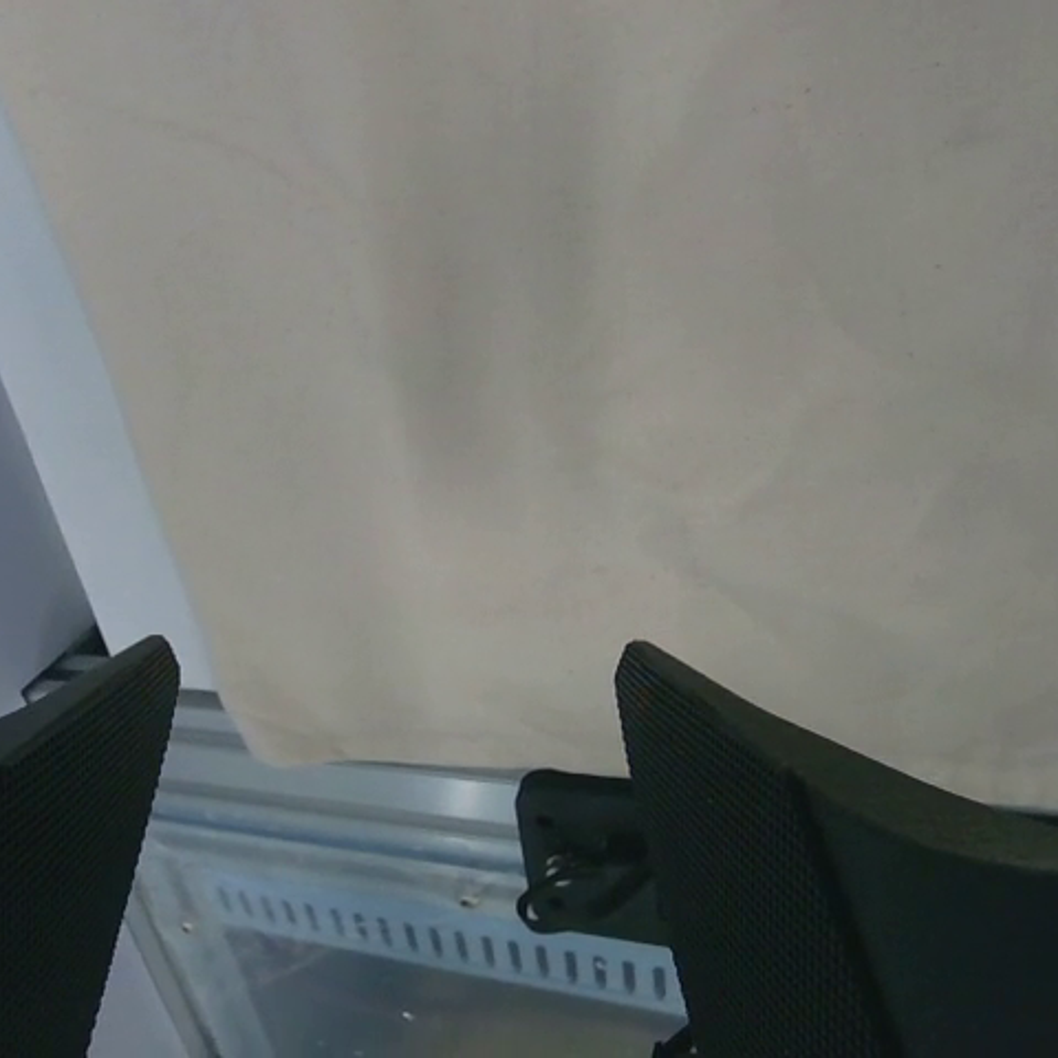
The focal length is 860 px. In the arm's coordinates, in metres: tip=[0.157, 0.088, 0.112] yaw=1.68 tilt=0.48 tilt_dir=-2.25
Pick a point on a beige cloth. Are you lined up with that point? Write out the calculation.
Beige cloth: pixel (543, 331)
Spot straight below the gripper: (526, 440)
Offset right in the image ≈ 0.002 m
Offset up in the image ≈ 0.029 m
Image right, in the arm's axes = (cos(yaw), sin(yaw)) = (cos(1.68), sin(1.68)) = (-0.109, 0.994)
Image up, in the arm's axes = (-sin(yaw), cos(yaw)) = (-0.994, -0.109)
Move = offset right × image right + offset up × image up = 0.002 × (-0.109, 0.994) + 0.029 × (-0.994, -0.109) = (-0.029, -0.001) m
Goal = tip + move = (0.157, 0.088) + (-0.029, -0.001) = (0.128, 0.087) m
Length of the move = √((-0.029)² + (-0.001)²) = 0.029 m
Lined up (within 0.02 m)? 0.029 ≥ 0.02, so no
